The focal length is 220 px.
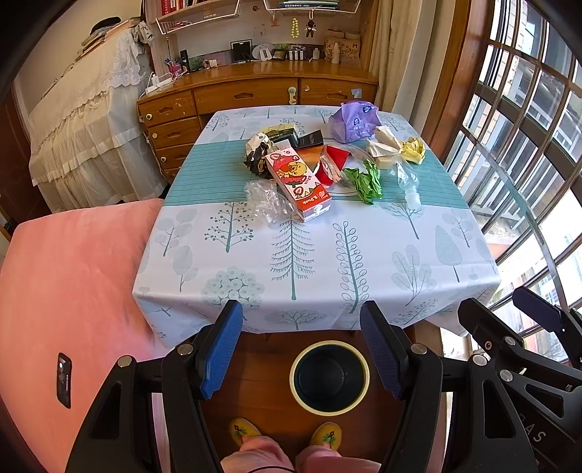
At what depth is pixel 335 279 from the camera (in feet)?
0.931

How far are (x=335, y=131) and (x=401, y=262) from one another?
0.343m

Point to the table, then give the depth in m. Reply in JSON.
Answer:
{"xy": [226, 262], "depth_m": 0.297}

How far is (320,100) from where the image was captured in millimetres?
808

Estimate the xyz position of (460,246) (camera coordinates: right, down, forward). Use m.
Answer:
(0.275, -0.005, 0.311)

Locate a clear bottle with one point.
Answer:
[407, 182]

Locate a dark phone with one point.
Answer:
(63,380)

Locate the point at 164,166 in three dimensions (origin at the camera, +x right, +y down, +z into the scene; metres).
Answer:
(-0.815, -0.503, 1.101)

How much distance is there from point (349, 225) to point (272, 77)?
31.48 inches

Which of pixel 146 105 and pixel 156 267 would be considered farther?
pixel 146 105

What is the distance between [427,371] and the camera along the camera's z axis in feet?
0.208

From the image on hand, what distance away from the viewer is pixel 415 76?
0.556 metres

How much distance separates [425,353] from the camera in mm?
72

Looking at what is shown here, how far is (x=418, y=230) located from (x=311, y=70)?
34.24 inches

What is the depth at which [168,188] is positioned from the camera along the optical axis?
1.304 meters

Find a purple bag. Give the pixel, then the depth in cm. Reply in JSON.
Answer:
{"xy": [354, 122], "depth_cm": 44.3}

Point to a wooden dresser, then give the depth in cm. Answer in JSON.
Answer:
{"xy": [254, 94], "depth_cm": 78.8}

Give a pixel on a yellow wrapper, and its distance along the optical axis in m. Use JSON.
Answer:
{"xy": [413, 149], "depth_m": 0.424}

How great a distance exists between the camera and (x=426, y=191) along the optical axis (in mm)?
385

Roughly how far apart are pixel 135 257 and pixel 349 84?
38.57 inches

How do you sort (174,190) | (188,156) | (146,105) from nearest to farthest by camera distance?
(174,190) < (188,156) < (146,105)

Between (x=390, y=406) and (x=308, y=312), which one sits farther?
(x=390, y=406)

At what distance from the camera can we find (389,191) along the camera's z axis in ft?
1.247
